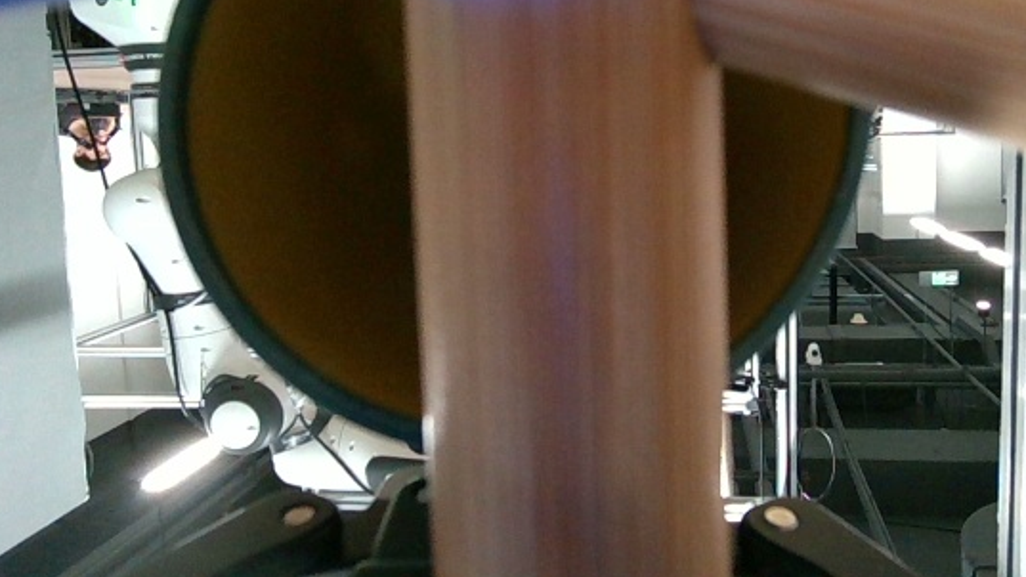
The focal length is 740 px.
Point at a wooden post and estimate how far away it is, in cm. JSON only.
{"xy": [570, 260], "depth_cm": 6.9}
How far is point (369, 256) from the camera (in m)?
0.12
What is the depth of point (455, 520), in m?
0.07
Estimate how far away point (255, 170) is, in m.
0.11
